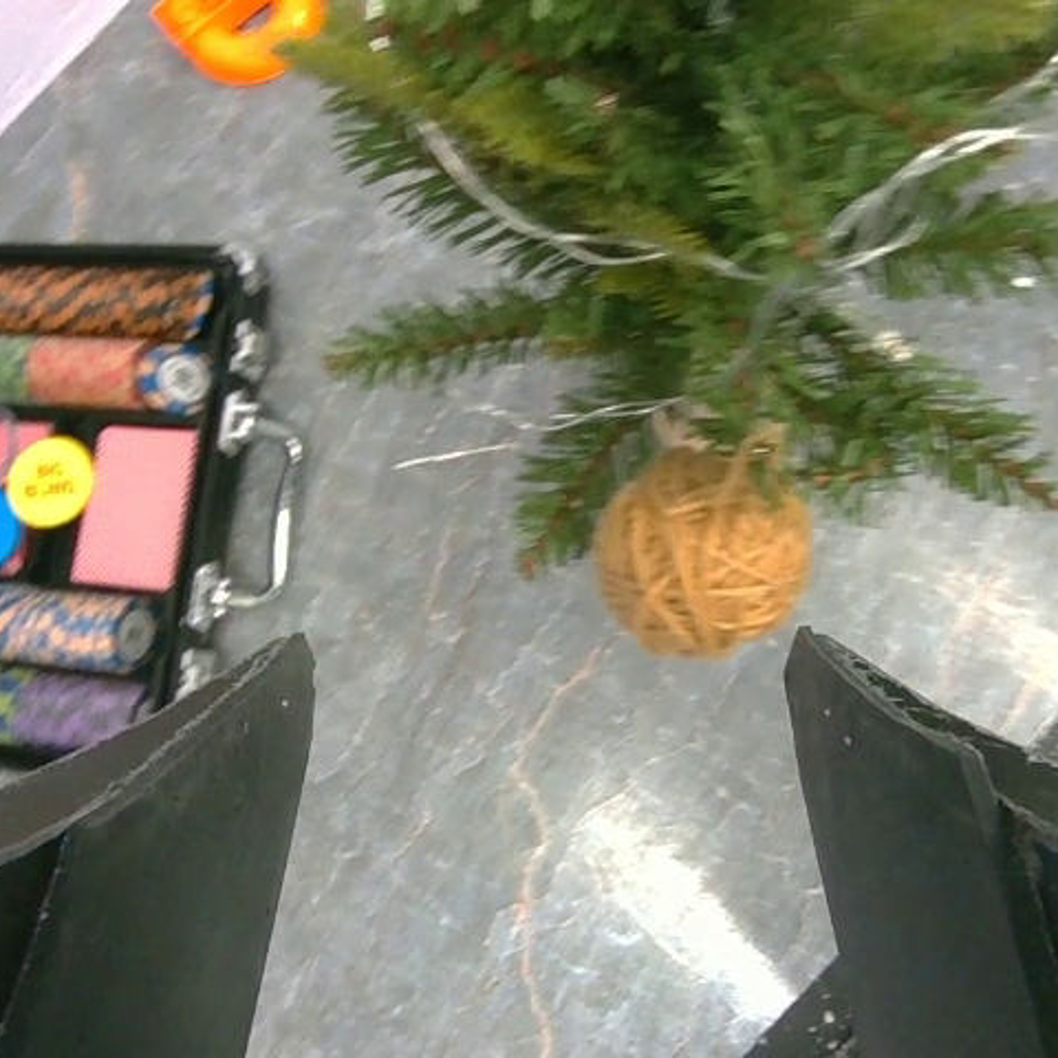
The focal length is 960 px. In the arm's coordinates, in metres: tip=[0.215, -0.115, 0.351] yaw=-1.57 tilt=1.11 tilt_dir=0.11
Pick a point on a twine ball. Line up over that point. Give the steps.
Twine ball: at (702, 552)
Where the gripper would land: (694, 716)
Error right in the image ≈ 0.020 m
Error up in the image ≈ 0.029 m
Image right, in the arm's axes = (cos(yaw), sin(yaw)) = (cos(-1.57), sin(-1.57)) = (0.001, -1.000)
Image up, in the arm's axes = (-sin(yaw), cos(yaw)) = (1.000, 0.001)
Move = error right * image right + error up * image up = 0.020 * (0.001, -1.000) + 0.029 * (1.000, 0.001) = (0.029, -0.020) m
Target = tip + move = (0.215, -0.115) + (0.029, -0.020) = (0.244, -0.135) m
Length of the move = sqrt(0.029^2 + (-0.020)^2) = 0.035 m
Lined up already (within 0.02 m)? 0.035 >= 0.02, so no
